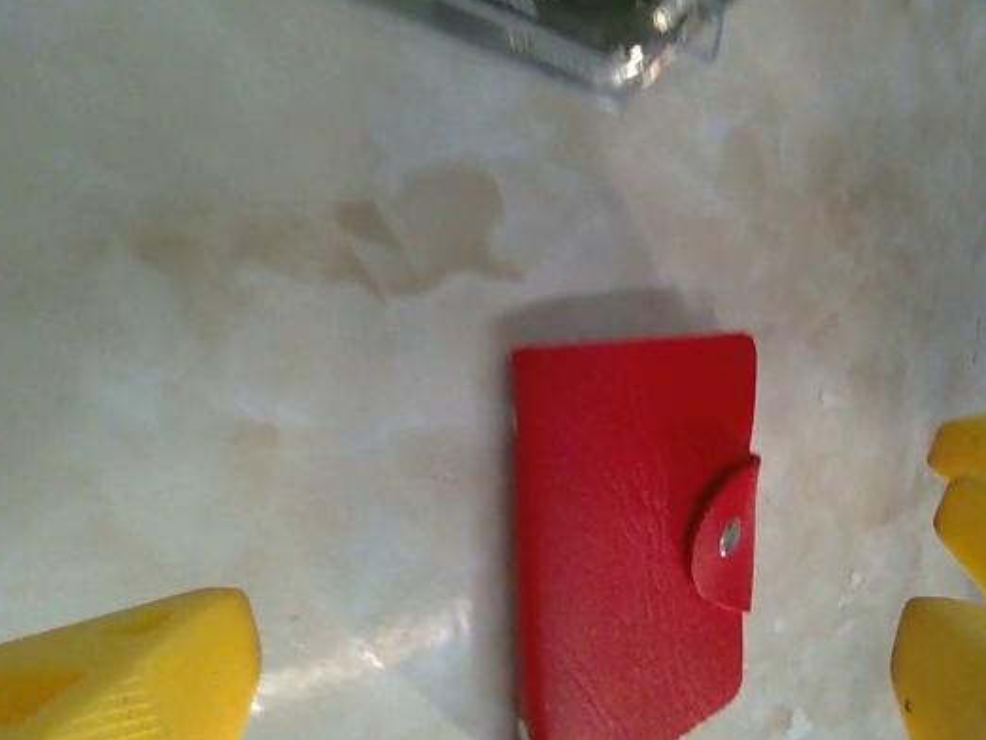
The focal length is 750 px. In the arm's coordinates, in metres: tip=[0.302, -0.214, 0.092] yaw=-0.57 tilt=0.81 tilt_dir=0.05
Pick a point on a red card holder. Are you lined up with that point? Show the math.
Red card holder: at (633, 459)
Where the gripper would land if lowered straight down: (336, 522)
Offset right in the image ~ 0.066 m
Offset up in the image ~ 0.009 m
Image right, in the arm's axes = (cos(yaw), sin(yaw)) = (cos(-0.57), sin(-0.57)) = (0.842, -0.540)
Image up, in the arm's axes = (-sin(yaw), cos(yaw)) = (0.540, 0.842)
Move = offset right * image right + offset up * image up = 0.066 * (0.842, -0.540) + 0.009 * (0.540, 0.842) = (0.060, -0.028) m
Target = tip + move = (0.302, -0.214) + (0.060, -0.028) = (0.362, -0.242) m
Distance to move = sqrt(0.060**2 + (-0.028)**2) = 0.066 m
Lined up (within 0.02 m)? 0.066 >= 0.02, so no
